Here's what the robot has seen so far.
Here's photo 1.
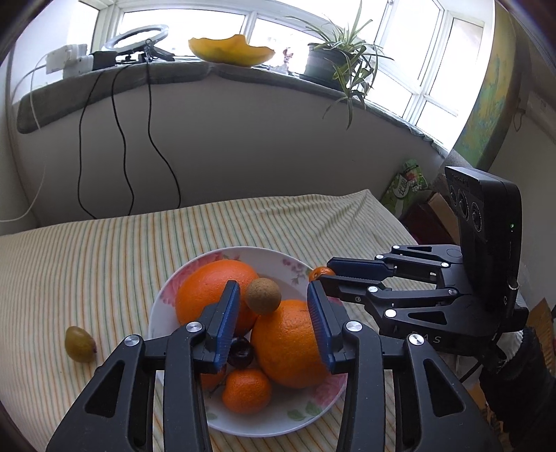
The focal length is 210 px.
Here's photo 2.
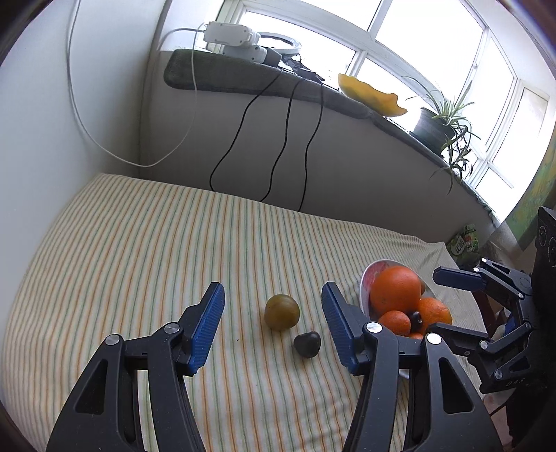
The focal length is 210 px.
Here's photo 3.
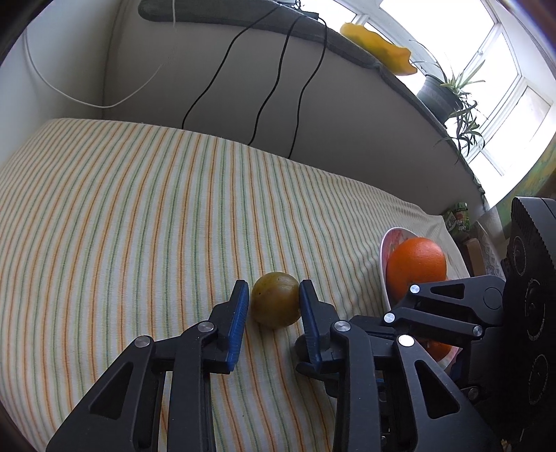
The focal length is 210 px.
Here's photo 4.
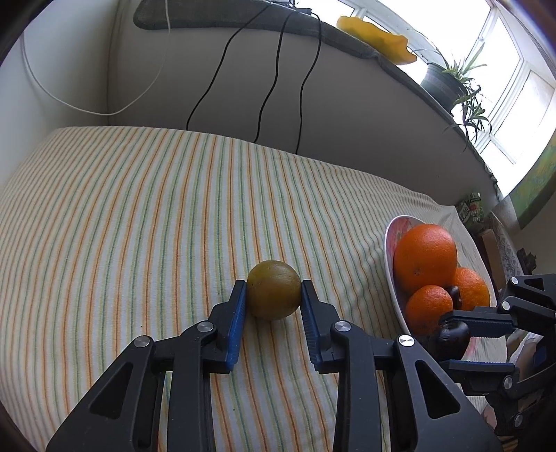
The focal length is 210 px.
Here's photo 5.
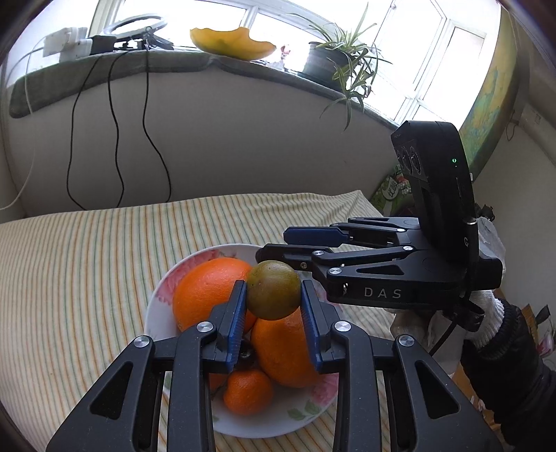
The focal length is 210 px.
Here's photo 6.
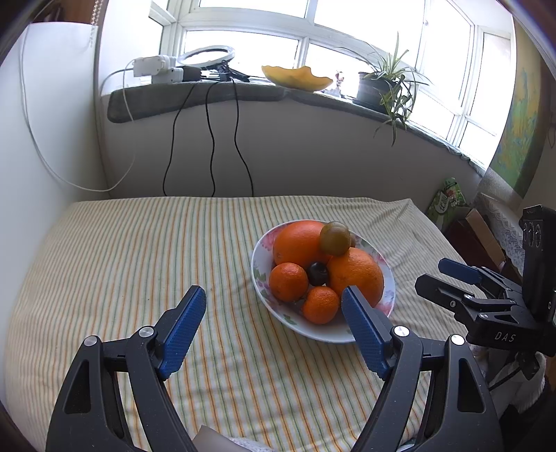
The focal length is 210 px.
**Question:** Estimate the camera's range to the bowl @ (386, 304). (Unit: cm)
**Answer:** approx. 21 centimeters

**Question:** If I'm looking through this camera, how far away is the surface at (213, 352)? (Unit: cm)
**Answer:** approx. 17 centimeters

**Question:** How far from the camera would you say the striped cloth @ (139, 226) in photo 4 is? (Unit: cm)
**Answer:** approx. 13 centimeters

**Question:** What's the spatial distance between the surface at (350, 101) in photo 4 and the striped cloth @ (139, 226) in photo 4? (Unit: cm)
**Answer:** approx. 41 centimeters

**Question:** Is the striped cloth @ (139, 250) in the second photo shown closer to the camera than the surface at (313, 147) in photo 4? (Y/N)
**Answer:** Y

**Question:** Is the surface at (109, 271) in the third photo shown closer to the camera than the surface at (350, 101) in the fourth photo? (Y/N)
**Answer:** Y

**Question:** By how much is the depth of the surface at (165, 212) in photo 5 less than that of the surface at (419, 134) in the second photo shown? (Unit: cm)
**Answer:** 25 centimeters

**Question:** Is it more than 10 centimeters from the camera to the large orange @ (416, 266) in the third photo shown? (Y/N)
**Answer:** Y

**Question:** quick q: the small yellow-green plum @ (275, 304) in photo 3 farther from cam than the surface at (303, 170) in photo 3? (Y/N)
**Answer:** N

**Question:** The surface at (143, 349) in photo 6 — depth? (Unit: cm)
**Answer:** approx. 6 centimeters

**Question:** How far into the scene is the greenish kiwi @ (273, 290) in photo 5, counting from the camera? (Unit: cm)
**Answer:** approx. 11 centimeters

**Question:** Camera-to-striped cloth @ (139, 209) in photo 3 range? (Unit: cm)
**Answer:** approx. 13 centimeters

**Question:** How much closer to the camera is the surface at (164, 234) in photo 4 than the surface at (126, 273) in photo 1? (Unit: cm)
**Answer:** 6 centimeters

